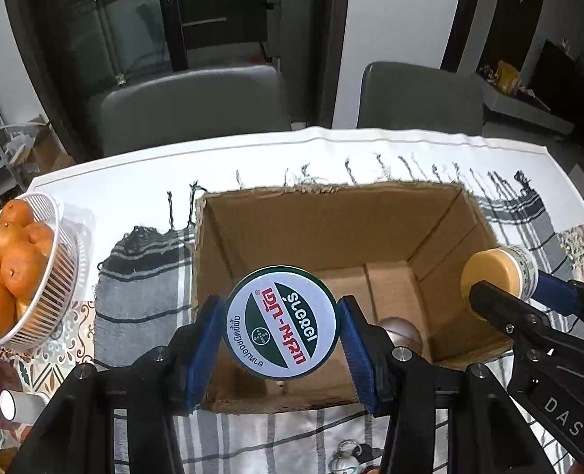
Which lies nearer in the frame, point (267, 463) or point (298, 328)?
point (298, 328)

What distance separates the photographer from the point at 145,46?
92.4 centimetres

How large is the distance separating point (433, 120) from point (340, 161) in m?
0.294

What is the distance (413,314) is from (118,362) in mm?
349

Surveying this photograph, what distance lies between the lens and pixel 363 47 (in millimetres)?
1033

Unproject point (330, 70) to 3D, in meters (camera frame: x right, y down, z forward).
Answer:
(0.192, -0.791, 1.132)

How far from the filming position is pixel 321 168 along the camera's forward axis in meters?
0.424

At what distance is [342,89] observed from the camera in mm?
1233

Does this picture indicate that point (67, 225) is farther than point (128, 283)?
Yes

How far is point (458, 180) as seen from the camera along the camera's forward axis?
0.433 metres

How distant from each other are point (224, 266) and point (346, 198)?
12.9 cm

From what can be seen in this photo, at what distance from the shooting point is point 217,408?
0.119 metres

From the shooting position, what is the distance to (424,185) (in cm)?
20.8

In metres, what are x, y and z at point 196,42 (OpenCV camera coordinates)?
(-1.013, -2.111, 2.302)

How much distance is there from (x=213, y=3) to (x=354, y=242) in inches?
119.76

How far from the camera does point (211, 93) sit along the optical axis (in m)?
0.423

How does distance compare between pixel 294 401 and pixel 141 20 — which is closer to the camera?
pixel 294 401

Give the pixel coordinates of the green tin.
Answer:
(281, 328)
